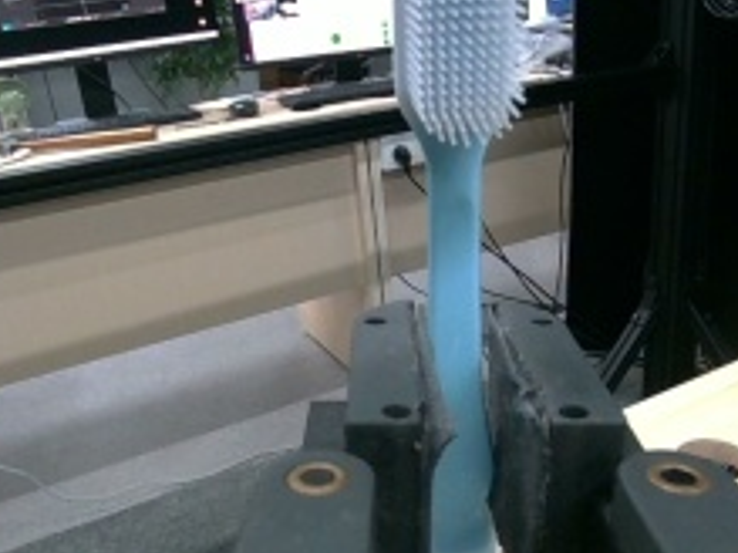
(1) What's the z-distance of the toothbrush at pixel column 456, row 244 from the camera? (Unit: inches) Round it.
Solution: 4 in
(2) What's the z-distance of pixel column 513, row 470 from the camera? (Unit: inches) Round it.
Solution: 3 in
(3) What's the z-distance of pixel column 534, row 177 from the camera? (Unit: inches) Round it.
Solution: 74 in
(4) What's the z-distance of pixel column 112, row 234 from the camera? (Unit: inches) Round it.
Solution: 58 in
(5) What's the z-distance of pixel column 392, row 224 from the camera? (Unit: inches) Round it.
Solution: 68 in
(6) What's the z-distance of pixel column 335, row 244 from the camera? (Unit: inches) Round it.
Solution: 67 in
